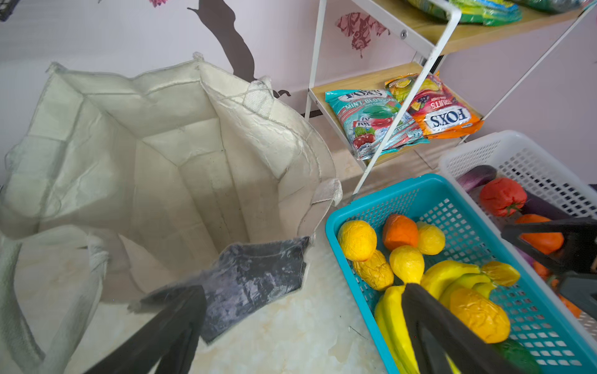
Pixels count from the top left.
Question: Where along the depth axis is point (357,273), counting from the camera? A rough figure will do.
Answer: 39 cm.

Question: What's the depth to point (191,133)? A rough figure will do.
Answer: 38 cm.

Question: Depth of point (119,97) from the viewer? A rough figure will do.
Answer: 25 cm.

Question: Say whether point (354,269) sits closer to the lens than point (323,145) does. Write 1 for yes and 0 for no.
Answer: 0

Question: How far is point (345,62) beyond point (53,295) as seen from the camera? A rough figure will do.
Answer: 22 cm.

